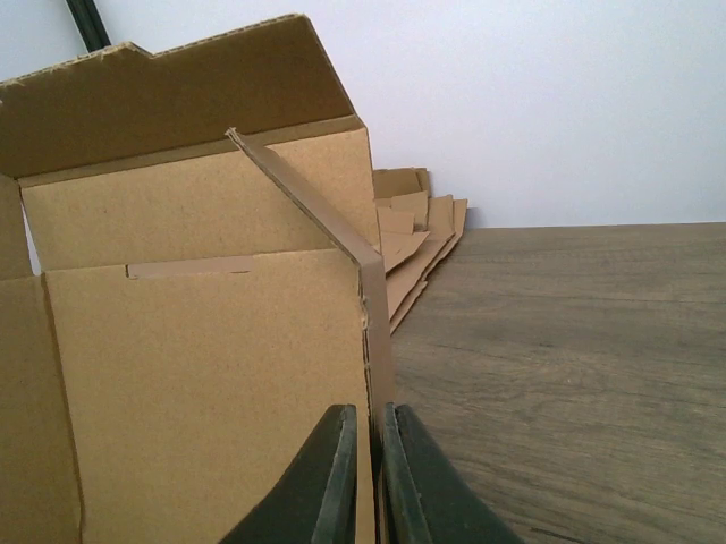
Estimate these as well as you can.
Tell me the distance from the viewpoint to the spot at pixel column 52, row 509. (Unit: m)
0.147 metres.
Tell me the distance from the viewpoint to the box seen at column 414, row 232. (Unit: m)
0.553 metres.
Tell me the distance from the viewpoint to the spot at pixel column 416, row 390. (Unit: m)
0.335 metres.
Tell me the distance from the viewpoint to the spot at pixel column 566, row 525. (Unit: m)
0.223 metres.
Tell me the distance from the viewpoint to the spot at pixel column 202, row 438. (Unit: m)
0.140 metres.
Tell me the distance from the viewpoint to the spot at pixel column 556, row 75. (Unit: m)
0.495 metres.
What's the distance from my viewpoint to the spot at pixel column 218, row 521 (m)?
0.143 metres.
